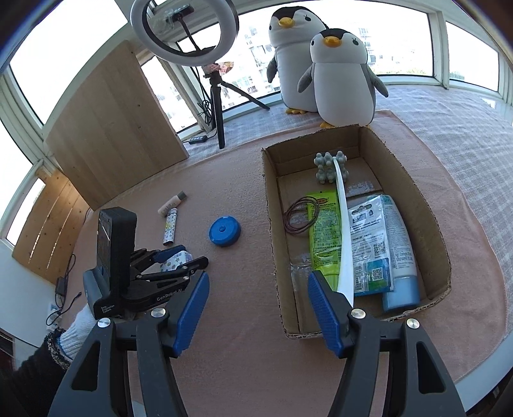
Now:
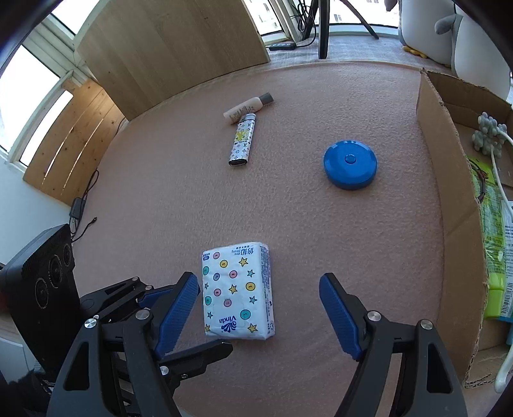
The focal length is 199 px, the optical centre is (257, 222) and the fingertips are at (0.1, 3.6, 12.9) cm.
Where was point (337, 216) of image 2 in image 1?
[219, 264]
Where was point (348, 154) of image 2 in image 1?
[221, 226]
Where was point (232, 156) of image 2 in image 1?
[164, 240]
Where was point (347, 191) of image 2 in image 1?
[224, 248]
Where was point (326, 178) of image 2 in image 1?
[212, 243]
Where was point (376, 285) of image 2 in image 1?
[245, 295]
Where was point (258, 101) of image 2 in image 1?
[177, 199]
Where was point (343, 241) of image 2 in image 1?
[223, 276]
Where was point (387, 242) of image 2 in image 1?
[248, 270]
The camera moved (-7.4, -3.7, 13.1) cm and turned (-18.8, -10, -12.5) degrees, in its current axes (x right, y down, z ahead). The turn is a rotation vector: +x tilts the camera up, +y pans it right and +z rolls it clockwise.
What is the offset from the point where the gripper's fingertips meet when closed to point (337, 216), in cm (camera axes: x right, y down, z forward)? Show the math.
Match in image 1: (219, 264)
Lens distortion: too large to triangulate
Depth by eye ≈ 15.6 cm
Right of the camera ≈ 6.7 cm
Down from the camera ≈ -0.5 cm
Offset = (right, down, depth) − fingertips = (6.7, -0.5, 15.6) − (0.1, 3.6, 12.9) = (6.6, -4.1, 2.7) cm
Would the fingertips close on that exact spot? no
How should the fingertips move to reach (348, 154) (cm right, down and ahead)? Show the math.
Match in image 1: (221, 226)
Lens distortion: too large to triangulate
Depth by eye ≈ 15.7 cm
Right of the camera ≈ 8.1 cm
Down from the camera ≈ -6.1 cm
Offset = (right, down, depth) − fingertips = (8.1, -6.1, 15.7) − (0.1, 3.6, 12.9) = (8.0, -9.7, 2.8) cm
Would the fingertips close on that exact spot? no
